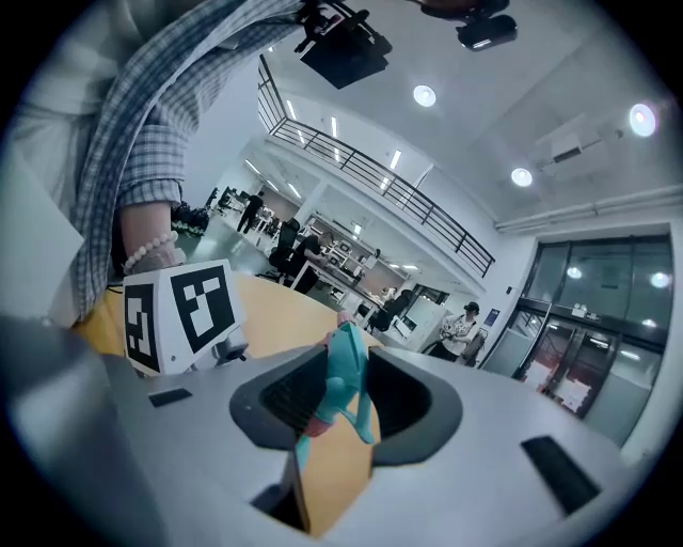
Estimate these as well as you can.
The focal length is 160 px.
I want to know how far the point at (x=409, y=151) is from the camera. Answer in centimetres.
Its depth is about 354.5 centimetres.

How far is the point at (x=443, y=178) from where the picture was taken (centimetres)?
Depth: 375.3 centimetres.

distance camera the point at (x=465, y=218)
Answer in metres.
The depth is 3.725 metres.

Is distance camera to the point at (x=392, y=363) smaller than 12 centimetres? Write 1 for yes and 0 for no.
1

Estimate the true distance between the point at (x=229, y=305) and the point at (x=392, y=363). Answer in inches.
About 5.3 inches, straight-line.

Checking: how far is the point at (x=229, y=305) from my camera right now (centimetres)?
Roughly 12.2 centimetres.

